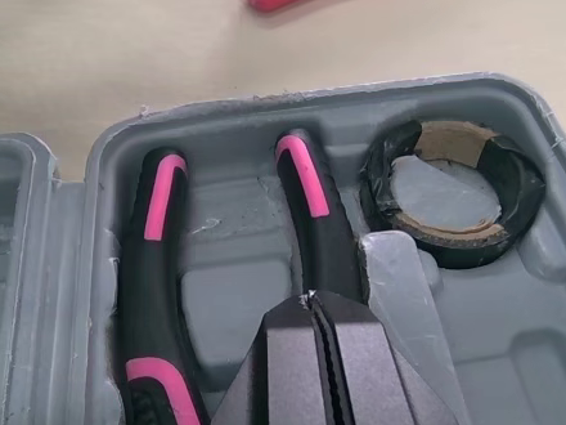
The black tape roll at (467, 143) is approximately 4.5 cm in width.
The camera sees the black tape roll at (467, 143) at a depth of 13.6 cm.
